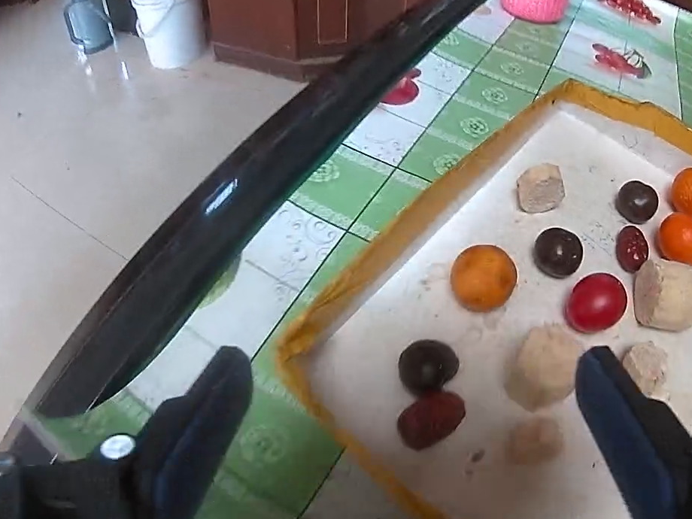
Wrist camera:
I'm wondering whether the dark fruit near column 429, row 363 is less wide than 40 mm. yes
Between the dark fruit near column 429, row 363 and the orange near column 684, row 241, which is further from where the shot was taken? Reply in plain English. I think the orange.
